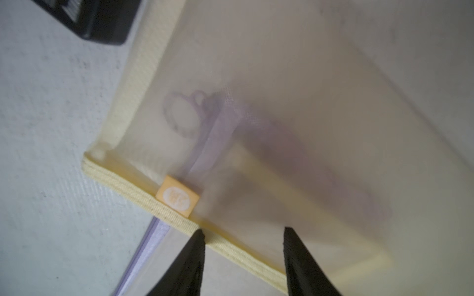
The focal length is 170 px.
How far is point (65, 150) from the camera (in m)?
0.104
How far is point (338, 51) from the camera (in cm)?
7.5
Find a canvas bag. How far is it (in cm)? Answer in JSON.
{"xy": [260, 57], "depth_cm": 7.8}
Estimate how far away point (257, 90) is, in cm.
8.3
